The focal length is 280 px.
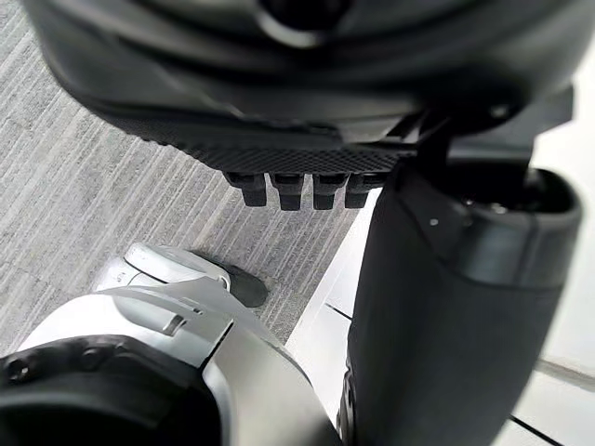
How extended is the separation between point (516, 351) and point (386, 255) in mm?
27

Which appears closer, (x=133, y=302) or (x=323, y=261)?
(x=133, y=302)

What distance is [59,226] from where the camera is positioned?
0.534 meters

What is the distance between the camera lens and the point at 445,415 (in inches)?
2.15

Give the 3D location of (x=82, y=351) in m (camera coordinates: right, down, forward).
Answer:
(-0.057, 0.029, 0.070)

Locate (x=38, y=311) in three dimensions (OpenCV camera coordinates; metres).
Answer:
(-0.524, 0.141, 0.530)

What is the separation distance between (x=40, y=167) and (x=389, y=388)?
2.387 ft

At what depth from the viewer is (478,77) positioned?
42 millimetres

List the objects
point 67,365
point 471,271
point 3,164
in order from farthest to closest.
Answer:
point 3,164 → point 67,365 → point 471,271

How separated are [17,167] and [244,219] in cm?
43.5

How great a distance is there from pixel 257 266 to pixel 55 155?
0.441m

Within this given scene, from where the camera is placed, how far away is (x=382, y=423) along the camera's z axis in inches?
2.52

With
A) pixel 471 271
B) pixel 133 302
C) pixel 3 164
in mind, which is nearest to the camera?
pixel 471 271

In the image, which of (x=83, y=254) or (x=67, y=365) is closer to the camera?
(x=67, y=365)

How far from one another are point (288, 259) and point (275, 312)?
0.389ft

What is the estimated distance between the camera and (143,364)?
7.0 centimetres

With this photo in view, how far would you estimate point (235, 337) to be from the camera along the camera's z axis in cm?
9.5

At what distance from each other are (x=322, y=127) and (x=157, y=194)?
59.0cm

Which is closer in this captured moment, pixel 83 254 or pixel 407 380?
pixel 407 380

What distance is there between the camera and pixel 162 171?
556mm

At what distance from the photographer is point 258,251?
0.592 meters

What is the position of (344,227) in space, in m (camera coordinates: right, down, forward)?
(0.081, -0.026, 0.646)

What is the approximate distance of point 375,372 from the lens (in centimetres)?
6.4
